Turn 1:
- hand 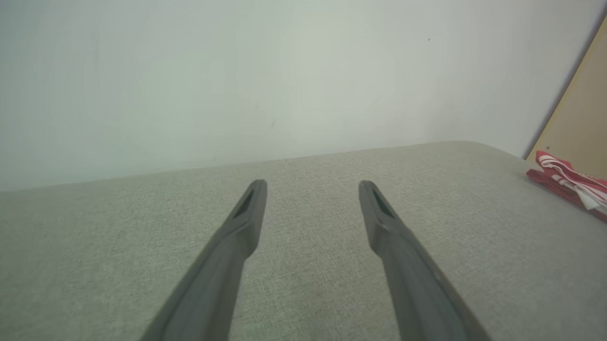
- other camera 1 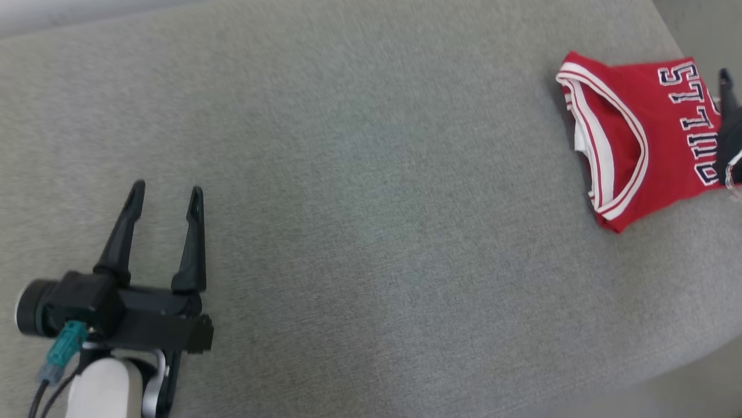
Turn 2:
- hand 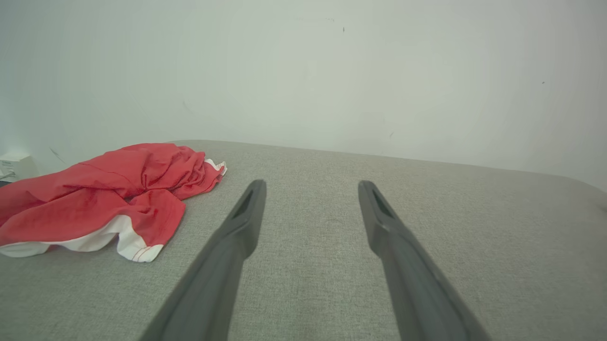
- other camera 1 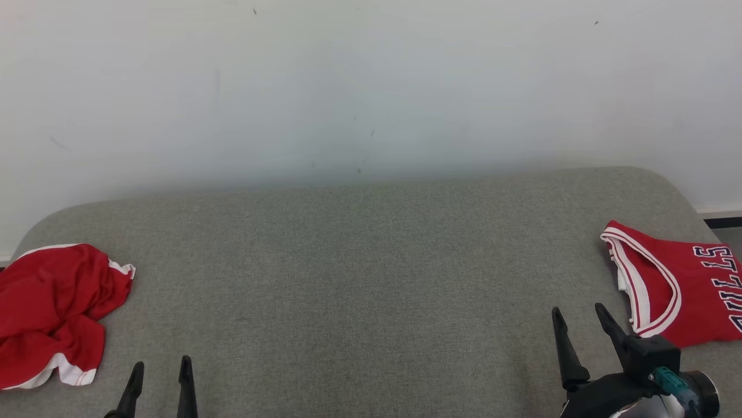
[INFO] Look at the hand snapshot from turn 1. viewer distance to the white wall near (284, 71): 45.0 cm.
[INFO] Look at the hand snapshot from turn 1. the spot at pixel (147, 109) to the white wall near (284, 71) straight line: 25.7 cm.
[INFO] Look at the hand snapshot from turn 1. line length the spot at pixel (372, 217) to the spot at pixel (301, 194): 17.3 cm.
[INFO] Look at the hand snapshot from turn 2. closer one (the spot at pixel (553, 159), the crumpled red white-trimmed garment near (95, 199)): The crumpled red white-trimmed garment near (95, 199).
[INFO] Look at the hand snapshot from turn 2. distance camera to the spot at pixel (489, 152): 68.9 cm.
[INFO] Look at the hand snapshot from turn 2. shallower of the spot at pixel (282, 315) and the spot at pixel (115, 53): The spot at pixel (282, 315).
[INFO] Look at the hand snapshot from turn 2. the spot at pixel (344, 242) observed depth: 25.4 cm.
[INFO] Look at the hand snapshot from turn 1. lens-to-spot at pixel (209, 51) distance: 38.1 cm.
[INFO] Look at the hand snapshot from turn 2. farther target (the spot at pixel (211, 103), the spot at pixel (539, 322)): The spot at pixel (211, 103).
